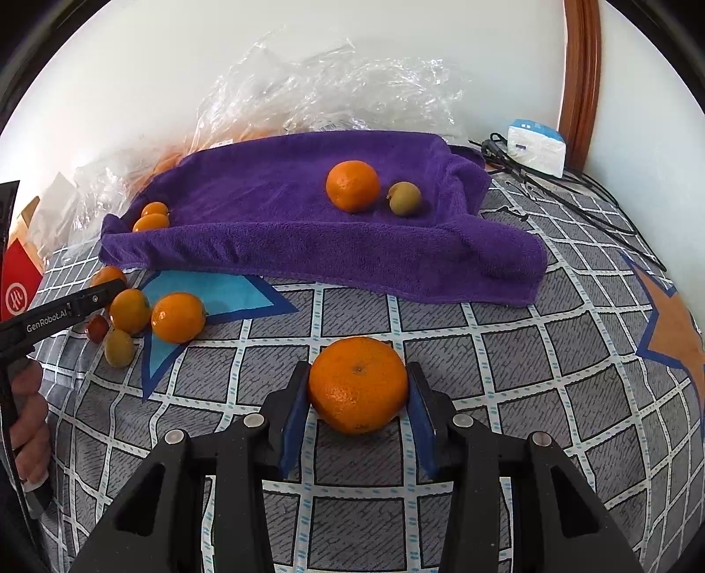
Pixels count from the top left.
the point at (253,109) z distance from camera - 32.8 cm.
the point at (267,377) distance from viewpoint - 12.7 cm.
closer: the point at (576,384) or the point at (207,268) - The point at (576,384).
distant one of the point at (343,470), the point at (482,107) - The point at (482,107).
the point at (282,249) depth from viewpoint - 15.6 cm.
